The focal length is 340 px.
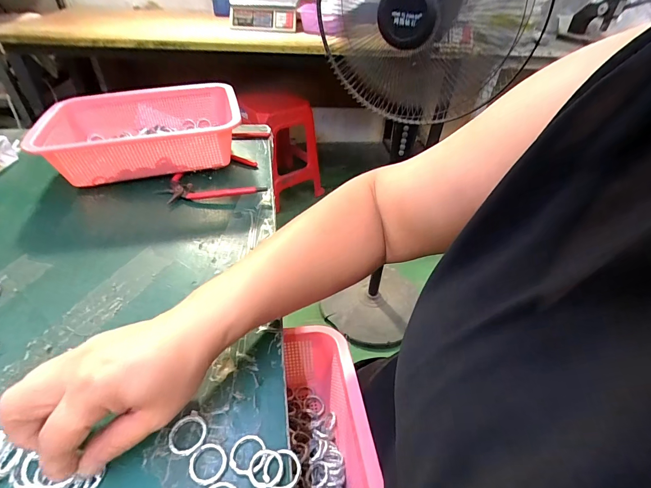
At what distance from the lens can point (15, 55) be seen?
3.840ft

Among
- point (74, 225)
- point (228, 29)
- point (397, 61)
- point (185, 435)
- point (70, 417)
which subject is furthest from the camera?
point (228, 29)

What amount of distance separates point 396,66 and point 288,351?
506mm

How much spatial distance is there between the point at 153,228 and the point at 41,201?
161 millimetres

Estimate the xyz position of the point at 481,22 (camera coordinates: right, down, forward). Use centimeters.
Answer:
(62.8, -89.0, 137.8)

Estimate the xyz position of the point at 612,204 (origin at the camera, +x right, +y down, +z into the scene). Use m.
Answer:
(0.128, -0.018, 0.154)

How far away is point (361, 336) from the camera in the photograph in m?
1.121

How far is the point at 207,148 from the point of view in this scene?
0.465m

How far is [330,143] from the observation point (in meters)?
2.217

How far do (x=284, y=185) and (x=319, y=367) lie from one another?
1363 mm

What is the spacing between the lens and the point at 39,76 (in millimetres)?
1424

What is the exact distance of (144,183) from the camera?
0.479 metres

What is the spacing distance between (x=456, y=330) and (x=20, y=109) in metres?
1.798

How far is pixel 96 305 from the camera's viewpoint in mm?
326

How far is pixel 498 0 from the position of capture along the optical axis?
1.370 m

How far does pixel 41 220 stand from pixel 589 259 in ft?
1.738

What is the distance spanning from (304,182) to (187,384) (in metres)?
1.531

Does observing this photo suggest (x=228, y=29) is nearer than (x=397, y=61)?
No

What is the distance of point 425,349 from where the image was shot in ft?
0.658

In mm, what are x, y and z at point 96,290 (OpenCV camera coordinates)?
(-226, 45, 338)

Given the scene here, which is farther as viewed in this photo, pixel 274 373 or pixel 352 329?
pixel 352 329

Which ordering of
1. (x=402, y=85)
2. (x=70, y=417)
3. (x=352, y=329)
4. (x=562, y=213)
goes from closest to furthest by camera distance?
(x=562, y=213), (x=70, y=417), (x=402, y=85), (x=352, y=329)

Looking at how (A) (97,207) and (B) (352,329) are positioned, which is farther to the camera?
(B) (352,329)
